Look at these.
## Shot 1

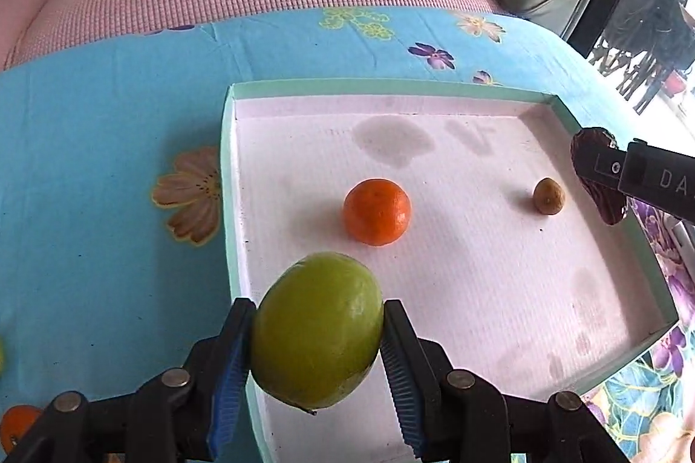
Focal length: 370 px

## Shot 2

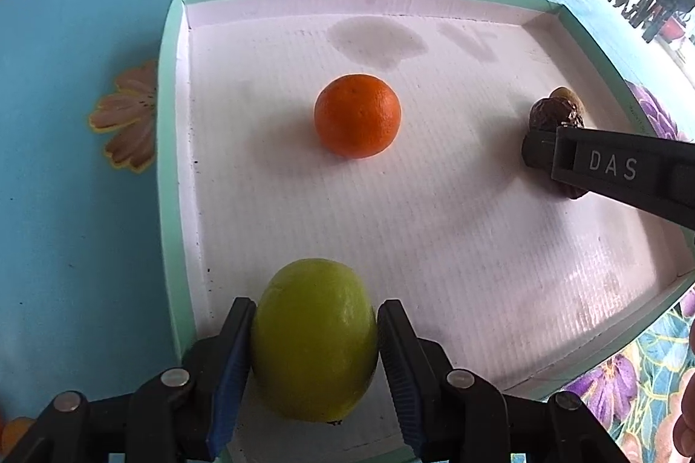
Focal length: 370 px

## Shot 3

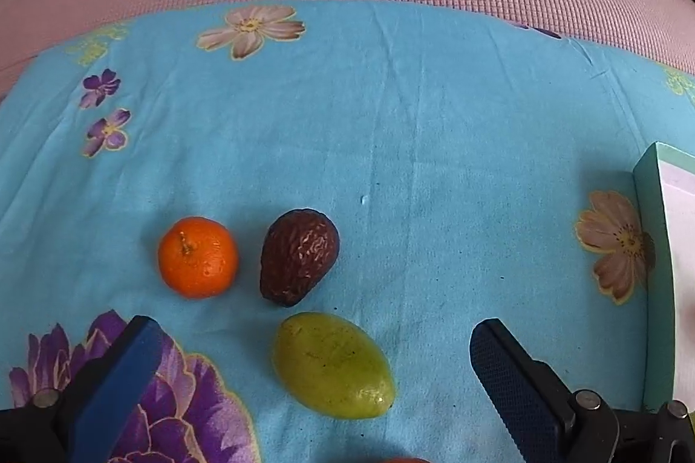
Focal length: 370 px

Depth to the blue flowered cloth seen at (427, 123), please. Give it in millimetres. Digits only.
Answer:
211
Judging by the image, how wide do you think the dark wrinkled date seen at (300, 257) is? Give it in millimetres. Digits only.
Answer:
31
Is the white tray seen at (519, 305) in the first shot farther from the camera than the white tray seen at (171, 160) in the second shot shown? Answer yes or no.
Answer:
Yes
